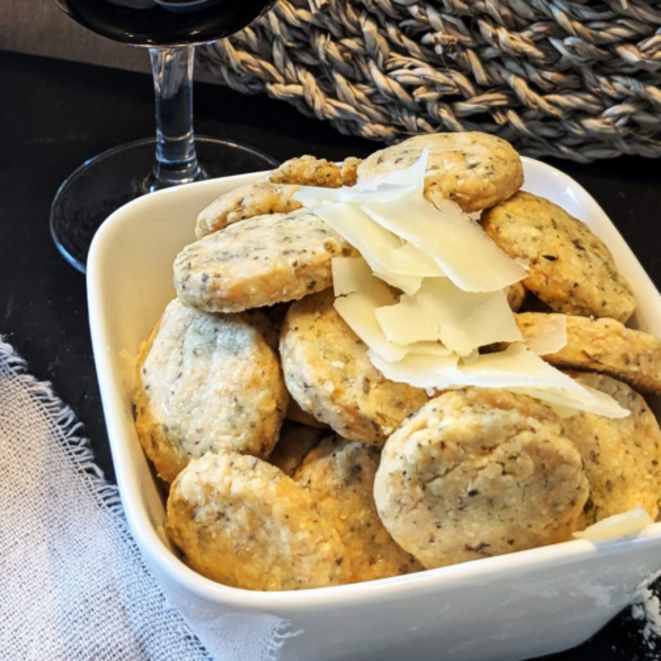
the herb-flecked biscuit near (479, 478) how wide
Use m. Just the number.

0.040

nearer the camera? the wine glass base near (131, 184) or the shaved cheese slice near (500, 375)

shaved cheese slice

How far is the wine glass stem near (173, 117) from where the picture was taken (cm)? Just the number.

39.5

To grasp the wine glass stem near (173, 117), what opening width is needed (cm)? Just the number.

1.1

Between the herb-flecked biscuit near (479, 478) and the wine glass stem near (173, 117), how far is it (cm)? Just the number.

18.6

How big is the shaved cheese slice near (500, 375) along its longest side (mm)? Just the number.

53

